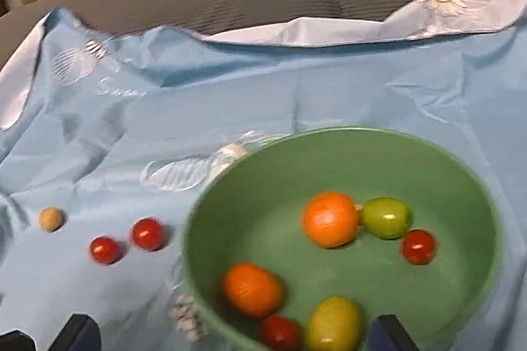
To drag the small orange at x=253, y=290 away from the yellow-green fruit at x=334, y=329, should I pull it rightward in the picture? no
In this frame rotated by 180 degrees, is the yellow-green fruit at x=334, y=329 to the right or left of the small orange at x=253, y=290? left
